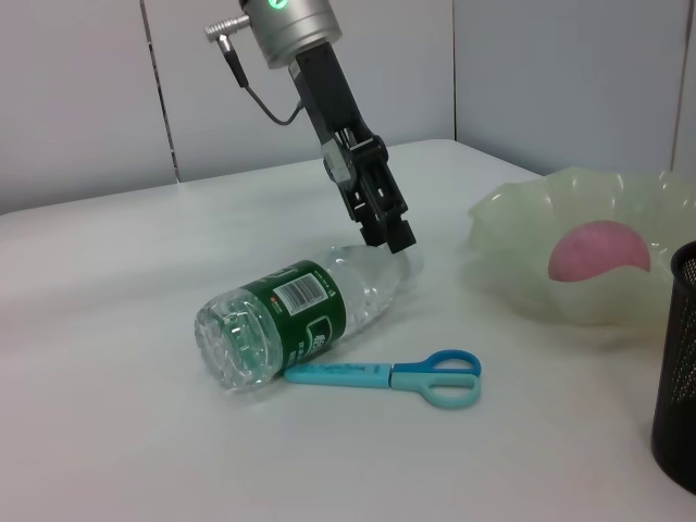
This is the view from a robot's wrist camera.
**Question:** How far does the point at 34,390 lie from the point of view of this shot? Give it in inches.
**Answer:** 17.2 inches

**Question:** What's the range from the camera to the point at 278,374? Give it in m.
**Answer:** 0.431 meters

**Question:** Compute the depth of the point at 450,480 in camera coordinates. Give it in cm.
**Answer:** 33.5 centimeters

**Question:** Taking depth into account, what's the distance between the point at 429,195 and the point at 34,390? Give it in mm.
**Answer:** 448 millimeters

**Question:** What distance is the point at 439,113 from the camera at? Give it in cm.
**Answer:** 96.0 centimeters

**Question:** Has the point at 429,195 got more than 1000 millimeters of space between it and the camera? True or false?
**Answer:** false

